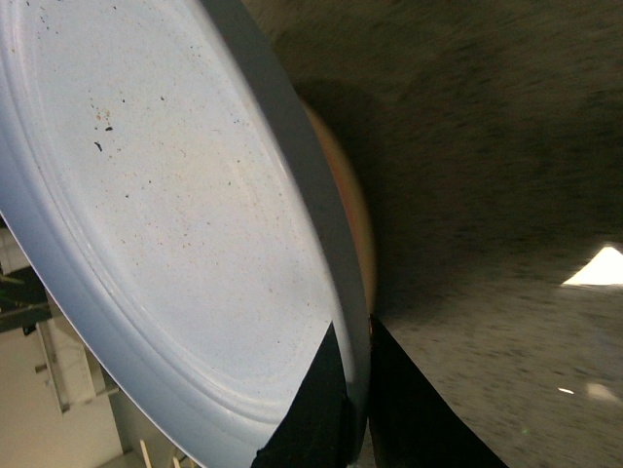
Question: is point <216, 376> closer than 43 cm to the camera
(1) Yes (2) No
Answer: 1

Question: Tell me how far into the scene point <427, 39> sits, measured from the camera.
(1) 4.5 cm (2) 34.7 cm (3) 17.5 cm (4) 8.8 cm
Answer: 3

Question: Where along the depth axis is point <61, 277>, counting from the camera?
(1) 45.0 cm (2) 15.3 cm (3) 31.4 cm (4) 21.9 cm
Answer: 4

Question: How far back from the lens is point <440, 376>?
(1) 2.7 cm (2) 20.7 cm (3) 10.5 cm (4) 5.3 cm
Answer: 2

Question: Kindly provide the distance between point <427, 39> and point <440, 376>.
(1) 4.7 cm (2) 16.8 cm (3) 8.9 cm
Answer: 2

